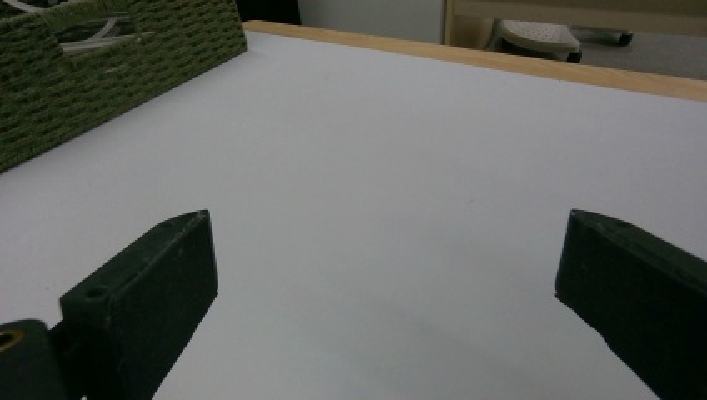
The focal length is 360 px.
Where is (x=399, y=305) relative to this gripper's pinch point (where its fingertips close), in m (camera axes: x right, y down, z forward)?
(0.019, 0.057, 0.103)

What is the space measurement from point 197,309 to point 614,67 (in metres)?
1.994

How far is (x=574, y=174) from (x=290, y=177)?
0.751 feet

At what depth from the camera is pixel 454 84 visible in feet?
1.329

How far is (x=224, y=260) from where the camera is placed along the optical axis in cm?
25.5

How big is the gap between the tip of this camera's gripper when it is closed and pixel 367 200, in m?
0.172

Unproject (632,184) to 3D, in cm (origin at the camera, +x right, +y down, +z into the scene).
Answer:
(20.7, -1.1, 26.5)

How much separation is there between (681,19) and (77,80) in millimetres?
1480

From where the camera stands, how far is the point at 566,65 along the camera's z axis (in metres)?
0.441

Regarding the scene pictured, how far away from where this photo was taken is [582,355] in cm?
18.2

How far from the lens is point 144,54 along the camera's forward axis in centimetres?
43.9

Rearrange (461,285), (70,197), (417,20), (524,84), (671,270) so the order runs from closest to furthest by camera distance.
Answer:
(671,270) → (461,285) → (70,197) → (524,84) → (417,20)

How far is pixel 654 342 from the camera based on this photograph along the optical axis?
7.1 centimetres

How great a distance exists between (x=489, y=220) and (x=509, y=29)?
1752 mm

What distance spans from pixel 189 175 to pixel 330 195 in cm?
14.0

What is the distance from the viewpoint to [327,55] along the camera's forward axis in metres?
0.503

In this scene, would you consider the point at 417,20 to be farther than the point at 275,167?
Yes

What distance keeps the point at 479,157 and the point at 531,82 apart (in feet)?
0.484

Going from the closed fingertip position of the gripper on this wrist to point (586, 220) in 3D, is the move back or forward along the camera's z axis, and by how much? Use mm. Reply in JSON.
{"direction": "back", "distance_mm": 28}

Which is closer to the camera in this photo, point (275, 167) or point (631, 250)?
point (631, 250)

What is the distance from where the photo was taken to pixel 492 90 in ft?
1.266

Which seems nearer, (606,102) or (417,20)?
(606,102)

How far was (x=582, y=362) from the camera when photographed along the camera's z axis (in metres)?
0.180

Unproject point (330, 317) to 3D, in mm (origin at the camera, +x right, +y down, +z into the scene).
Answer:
(-13, 70, 215)

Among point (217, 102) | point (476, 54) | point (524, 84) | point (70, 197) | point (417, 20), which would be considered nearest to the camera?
point (70, 197)

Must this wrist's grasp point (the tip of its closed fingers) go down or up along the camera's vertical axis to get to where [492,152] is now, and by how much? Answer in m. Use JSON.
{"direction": "up", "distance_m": 0.047}

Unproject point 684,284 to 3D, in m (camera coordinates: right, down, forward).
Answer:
(0.059, 0.015, 0.065)
